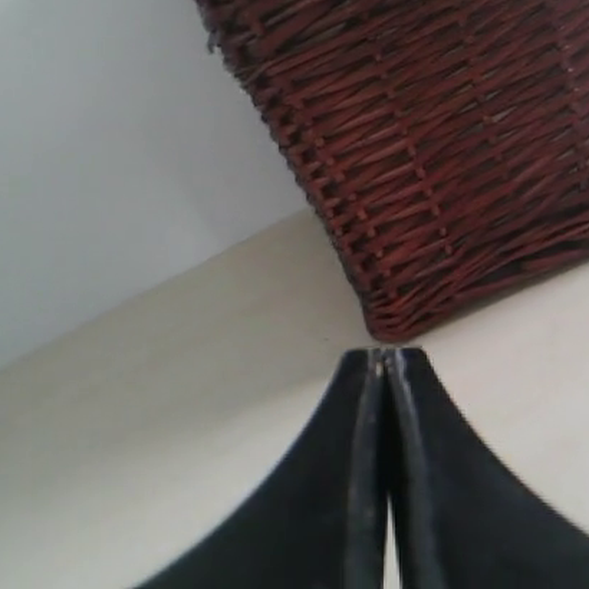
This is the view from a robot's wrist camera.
### offset fingertips→the wicker basket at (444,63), gripper frame, all three axes
A rough figure will do. Write numbers in words.
One inch to the right, zero inches up, eleven inches forward.

